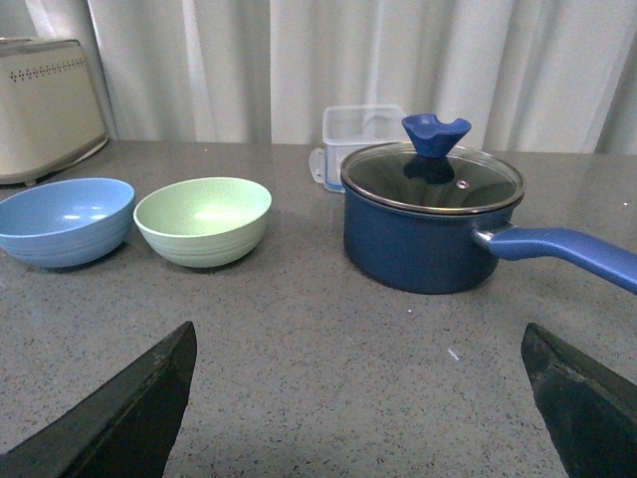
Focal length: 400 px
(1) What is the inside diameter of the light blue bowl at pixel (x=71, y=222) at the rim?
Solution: 12.5 centimeters.
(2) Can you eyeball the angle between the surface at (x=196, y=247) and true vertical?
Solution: 13°.
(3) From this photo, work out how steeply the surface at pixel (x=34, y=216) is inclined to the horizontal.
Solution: 54°.
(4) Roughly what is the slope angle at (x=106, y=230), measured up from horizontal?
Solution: 75°.
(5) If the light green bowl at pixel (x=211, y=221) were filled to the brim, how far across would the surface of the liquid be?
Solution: 12.6 centimeters.
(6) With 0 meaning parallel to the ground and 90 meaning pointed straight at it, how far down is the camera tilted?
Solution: 30°.
